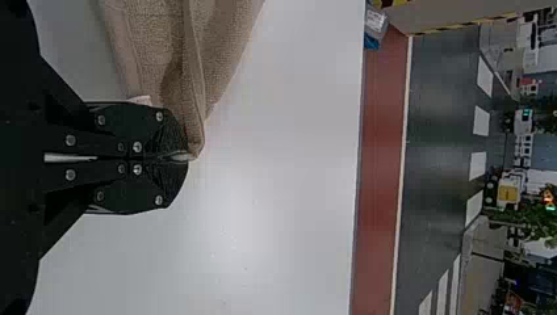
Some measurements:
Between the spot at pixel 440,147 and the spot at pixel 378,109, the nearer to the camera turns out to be the spot at pixel 378,109.
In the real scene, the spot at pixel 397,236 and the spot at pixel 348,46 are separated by 2.89 m, point to point.
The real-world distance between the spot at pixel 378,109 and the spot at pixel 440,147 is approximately 2.06 m.
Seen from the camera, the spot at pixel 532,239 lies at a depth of 6.86 m.
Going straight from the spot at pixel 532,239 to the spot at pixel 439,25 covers 7.25 m.
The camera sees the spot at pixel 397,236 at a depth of 2.91 m.
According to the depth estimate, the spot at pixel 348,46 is 0.42 m from the camera.
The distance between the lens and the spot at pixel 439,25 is 2.35 m.
